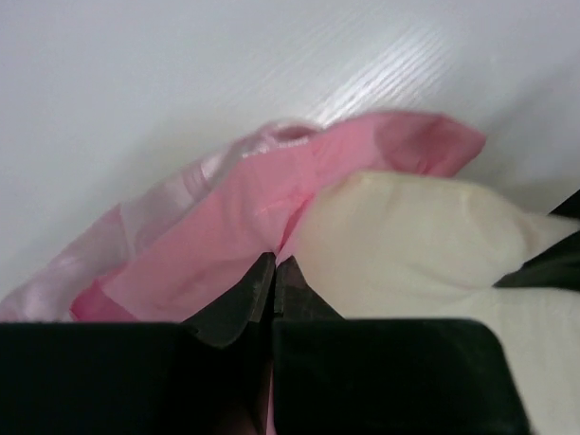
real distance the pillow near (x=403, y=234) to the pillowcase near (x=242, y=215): 9 centimetres
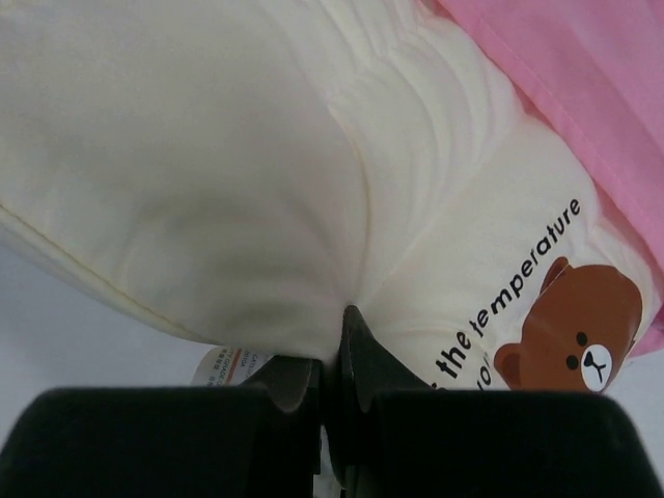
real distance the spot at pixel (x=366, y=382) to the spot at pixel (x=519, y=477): 5 centimetres
